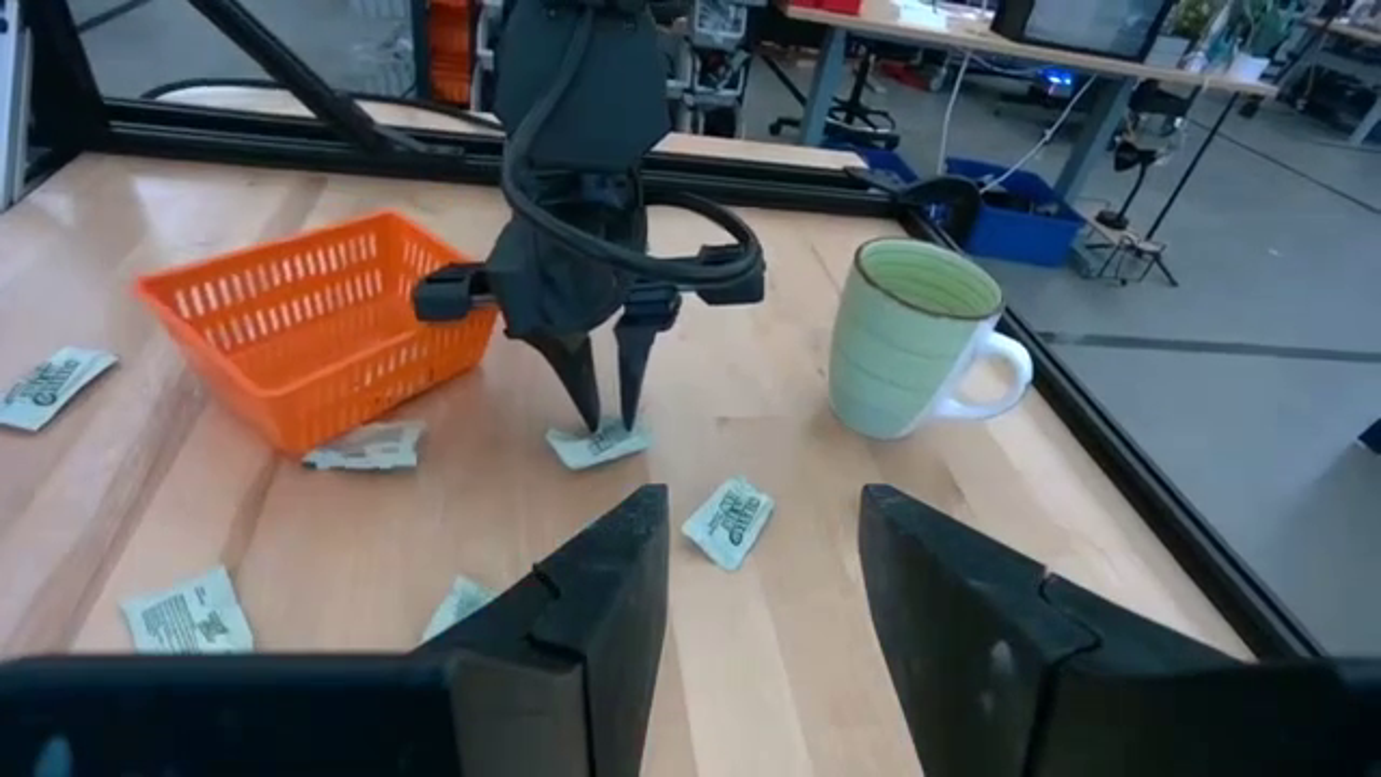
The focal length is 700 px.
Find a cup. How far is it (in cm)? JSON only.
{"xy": [933, 288], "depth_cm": 42.6}
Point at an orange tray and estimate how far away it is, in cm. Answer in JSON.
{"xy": [305, 342], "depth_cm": 40.8}
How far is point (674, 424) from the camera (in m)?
0.42
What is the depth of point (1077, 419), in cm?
47.7
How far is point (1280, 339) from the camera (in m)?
2.54
